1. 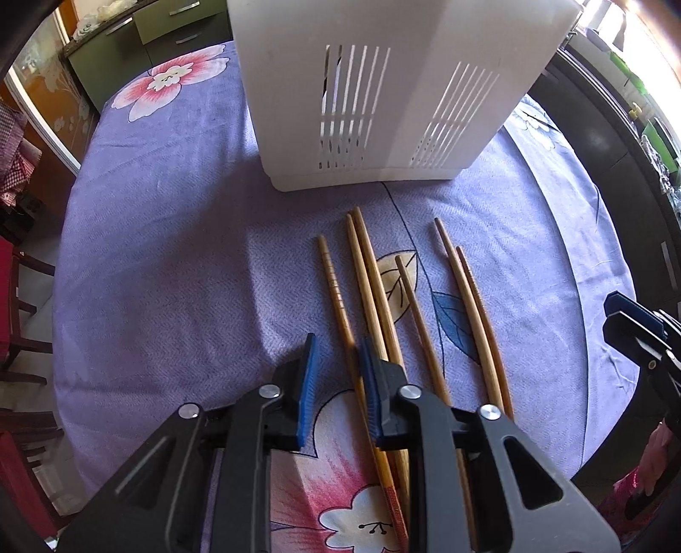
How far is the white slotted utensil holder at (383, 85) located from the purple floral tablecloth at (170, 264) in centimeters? about 14.6 centimetres
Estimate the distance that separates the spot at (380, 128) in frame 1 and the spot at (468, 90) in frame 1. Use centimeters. about 4.7 centimetres
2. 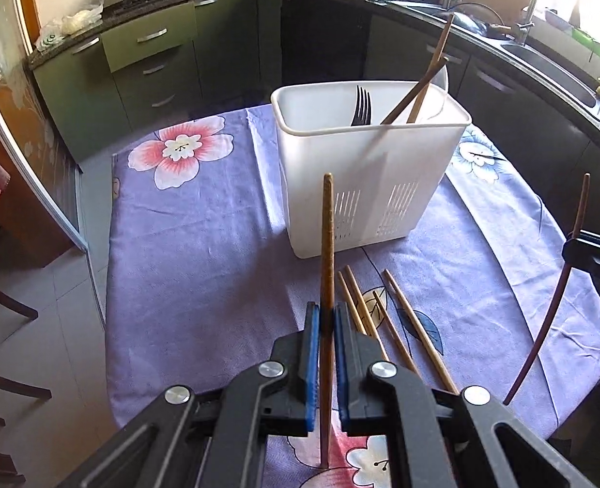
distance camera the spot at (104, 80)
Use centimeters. about 112.0 centimetres
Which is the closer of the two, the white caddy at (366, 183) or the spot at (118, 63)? the white caddy at (366, 183)
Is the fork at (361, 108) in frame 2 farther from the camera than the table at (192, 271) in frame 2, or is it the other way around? the table
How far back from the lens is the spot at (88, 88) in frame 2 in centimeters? about 109.2 centimetres
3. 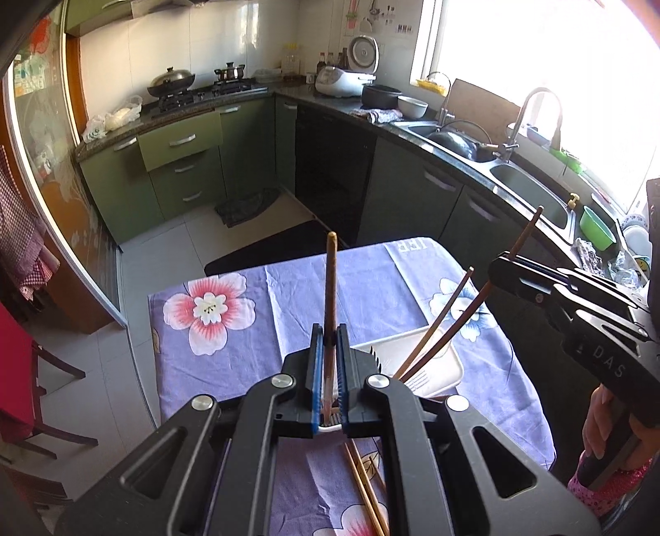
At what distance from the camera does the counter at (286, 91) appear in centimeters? about 126.3 centimetres
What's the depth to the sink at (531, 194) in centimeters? about 78.7 centimetres
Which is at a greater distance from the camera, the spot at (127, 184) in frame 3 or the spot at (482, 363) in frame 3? the spot at (127, 184) in frame 3
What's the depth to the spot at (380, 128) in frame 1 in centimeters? about 10.9 centimetres
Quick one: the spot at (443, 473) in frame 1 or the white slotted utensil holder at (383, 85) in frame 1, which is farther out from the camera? the white slotted utensil holder at (383, 85) in frame 1
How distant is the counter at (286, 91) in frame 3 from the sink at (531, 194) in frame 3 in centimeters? about 144.2 centimetres
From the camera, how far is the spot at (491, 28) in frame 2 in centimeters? about 70.4 centimetres
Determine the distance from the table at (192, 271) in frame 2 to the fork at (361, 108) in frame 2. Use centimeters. about 22.3 centimetres
